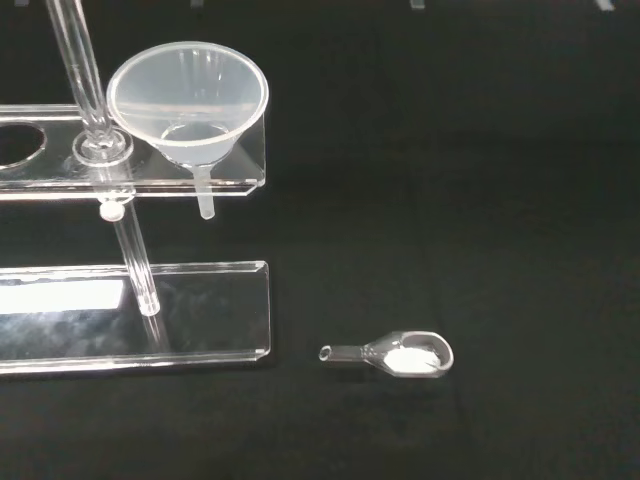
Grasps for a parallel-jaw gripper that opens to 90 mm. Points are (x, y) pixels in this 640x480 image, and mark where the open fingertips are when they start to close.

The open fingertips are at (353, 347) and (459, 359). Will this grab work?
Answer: Yes

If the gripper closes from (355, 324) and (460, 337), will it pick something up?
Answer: No

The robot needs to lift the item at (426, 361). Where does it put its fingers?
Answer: [[352, 343], [460, 363]]

